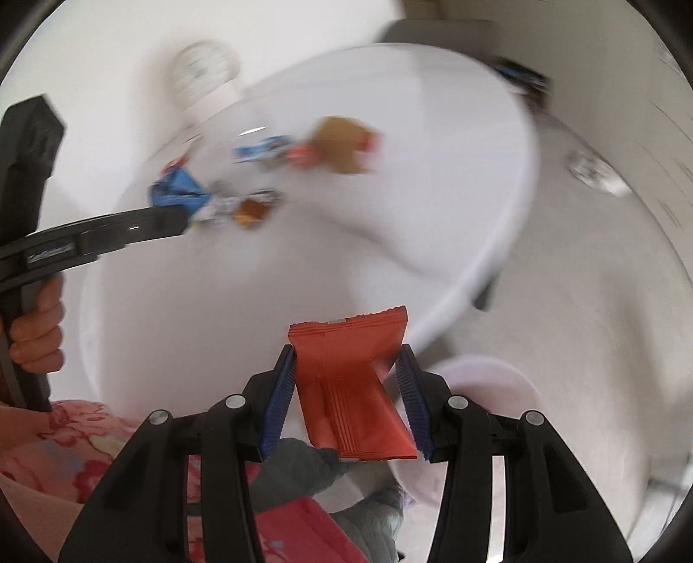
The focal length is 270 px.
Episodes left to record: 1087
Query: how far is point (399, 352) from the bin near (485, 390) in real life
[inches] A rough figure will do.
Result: 18 inches.
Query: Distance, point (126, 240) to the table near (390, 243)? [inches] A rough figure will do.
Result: 8 inches.
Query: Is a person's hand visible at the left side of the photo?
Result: Yes, a person's hand is visible at the left side of the photo.
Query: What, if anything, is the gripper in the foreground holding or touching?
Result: A red packet
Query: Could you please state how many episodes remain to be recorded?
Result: There are 1087 episodes left to record.
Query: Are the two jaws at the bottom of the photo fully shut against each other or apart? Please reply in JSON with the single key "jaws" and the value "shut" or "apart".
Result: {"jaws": "apart"}
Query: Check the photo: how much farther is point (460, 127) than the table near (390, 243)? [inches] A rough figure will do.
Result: 2 inches.
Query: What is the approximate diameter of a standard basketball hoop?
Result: About 46 centimetres (18 inches)
